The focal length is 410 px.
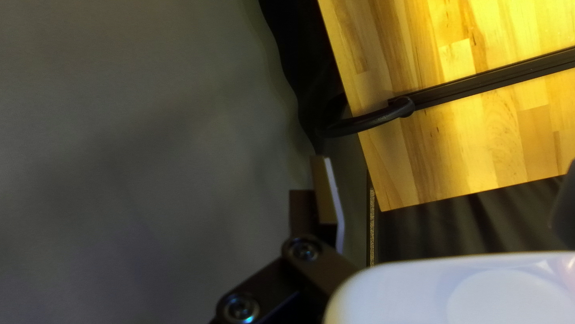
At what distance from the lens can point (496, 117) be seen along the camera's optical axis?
518 mm

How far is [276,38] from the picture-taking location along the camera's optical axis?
555mm

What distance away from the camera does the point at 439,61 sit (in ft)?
1.659

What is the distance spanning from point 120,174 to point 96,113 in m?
0.047

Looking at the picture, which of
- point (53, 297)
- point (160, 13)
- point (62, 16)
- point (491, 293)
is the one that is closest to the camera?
point (491, 293)

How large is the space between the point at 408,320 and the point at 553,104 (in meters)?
0.531

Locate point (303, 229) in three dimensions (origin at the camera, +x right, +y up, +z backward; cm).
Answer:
(0.4, -1.9, -11.5)

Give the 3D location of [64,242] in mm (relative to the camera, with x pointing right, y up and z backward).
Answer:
(-140, -50, -254)

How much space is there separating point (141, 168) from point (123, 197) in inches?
1.20

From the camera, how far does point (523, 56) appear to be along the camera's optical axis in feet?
1.598

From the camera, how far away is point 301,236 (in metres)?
0.109

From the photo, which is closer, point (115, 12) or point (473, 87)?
point (115, 12)

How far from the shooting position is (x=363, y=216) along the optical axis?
0.598 metres

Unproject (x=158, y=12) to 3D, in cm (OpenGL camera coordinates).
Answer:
(-12.1, 13.9, -38.9)

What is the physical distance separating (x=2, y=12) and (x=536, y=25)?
50.7cm

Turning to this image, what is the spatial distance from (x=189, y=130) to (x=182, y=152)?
0.98 inches

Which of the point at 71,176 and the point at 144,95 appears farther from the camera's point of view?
the point at 144,95

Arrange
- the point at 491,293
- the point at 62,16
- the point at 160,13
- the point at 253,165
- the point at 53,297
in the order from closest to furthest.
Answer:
the point at 491,293, the point at 53,297, the point at 62,16, the point at 160,13, the point at 253,165

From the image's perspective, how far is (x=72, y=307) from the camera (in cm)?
24.7

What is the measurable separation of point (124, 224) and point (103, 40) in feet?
0.474

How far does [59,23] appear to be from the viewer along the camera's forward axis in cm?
28.9

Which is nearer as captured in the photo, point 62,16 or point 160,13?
point 62,16

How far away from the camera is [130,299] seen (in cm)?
28.5
